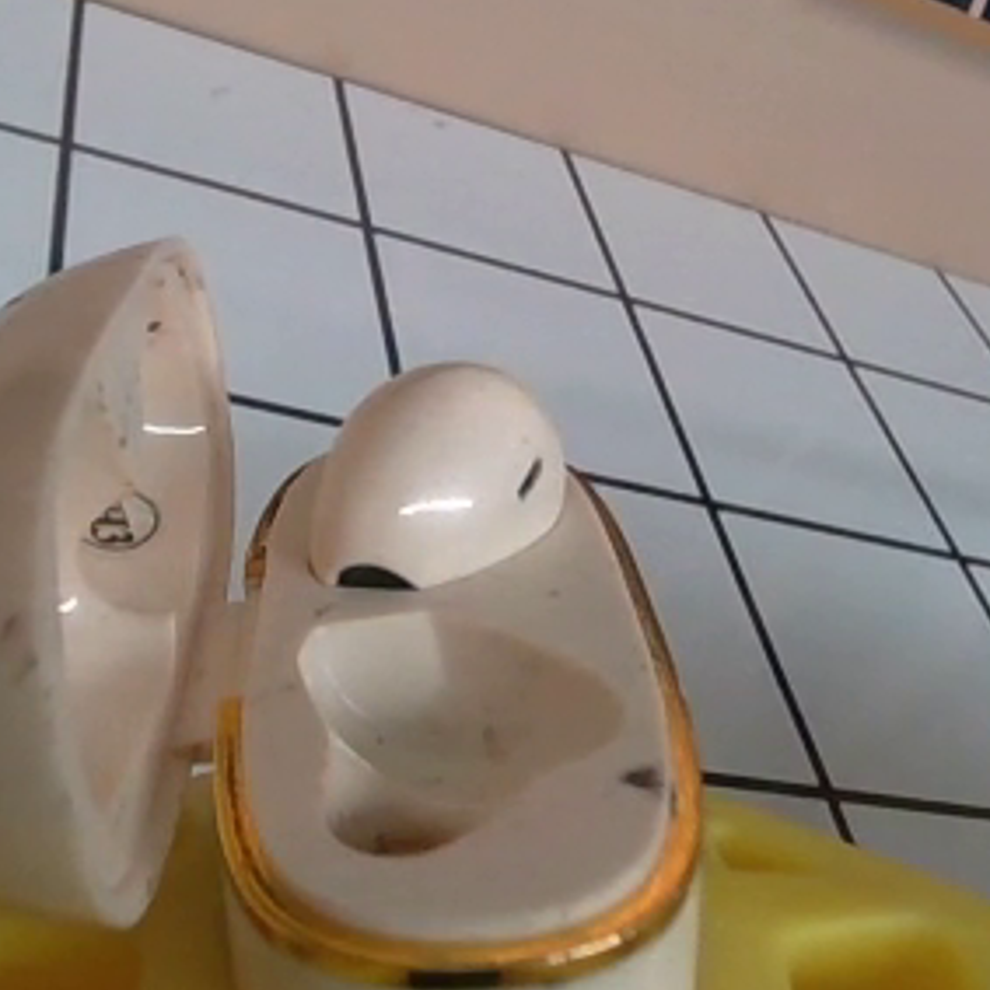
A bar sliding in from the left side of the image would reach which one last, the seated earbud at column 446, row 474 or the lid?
the seated earbud

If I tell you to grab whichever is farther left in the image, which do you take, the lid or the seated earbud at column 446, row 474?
the lid

